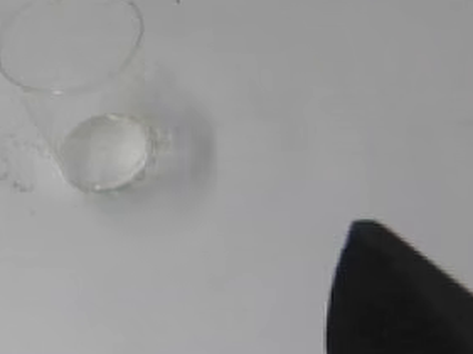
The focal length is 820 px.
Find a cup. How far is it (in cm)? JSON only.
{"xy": [71, 48], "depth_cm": 46.8}
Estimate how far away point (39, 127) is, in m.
0.413
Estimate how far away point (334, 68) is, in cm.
47.6
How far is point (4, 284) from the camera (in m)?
0.420
